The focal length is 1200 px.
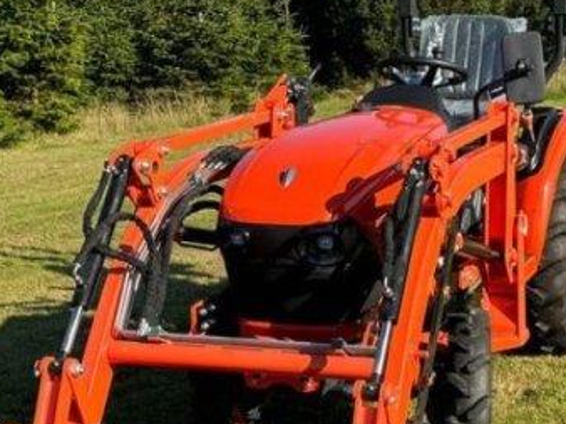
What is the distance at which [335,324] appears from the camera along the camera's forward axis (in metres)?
3.82

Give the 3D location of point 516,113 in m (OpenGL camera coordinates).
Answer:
(0.83, 0.35, -4.24)

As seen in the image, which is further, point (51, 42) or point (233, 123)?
point (51, 42)

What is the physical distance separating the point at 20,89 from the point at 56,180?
4305 mm

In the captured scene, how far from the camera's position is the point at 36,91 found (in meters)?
16.2

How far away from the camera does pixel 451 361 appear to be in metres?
3.72

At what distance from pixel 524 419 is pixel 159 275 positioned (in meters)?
1.58

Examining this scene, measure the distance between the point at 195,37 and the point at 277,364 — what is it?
1523 cm

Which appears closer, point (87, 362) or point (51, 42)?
point (87, 362)

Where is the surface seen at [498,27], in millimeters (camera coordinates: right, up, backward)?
(1010, 864, -5643)

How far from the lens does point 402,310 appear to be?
3243 mm

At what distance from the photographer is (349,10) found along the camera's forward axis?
20670 millimetres

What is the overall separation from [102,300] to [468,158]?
48.0 inches

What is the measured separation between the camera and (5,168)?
535 inches

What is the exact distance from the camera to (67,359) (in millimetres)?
3356

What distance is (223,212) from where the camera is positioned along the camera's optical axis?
3.91 metres

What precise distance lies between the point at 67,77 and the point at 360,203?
13130 millimetres

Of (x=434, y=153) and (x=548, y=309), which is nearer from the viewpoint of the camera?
(x=434, y=153)

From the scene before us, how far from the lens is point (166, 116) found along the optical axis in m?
17.6

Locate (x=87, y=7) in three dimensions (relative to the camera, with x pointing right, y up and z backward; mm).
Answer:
(-2842, 2979, -17912)

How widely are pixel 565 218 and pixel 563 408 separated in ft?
2.68

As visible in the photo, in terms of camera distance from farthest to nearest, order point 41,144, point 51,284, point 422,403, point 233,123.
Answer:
1. point 41,144
2. point 51,284
3. point 233,123
4. point 422,403

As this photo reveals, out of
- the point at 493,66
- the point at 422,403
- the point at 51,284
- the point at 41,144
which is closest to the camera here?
the point at 422,403
